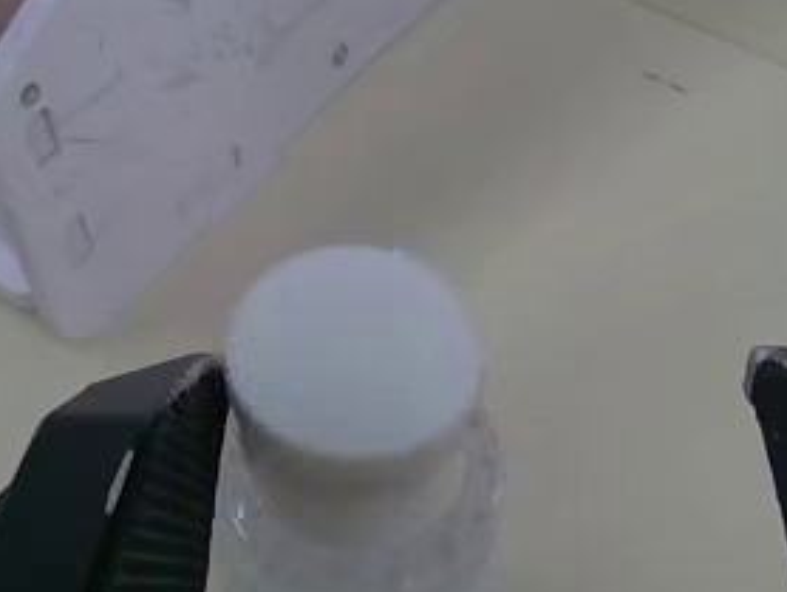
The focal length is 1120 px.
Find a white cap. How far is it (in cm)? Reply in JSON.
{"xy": [352, 355], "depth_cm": 9.4}
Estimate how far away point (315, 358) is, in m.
0.093
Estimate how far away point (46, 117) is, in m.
0.175
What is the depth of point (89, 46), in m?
0.175
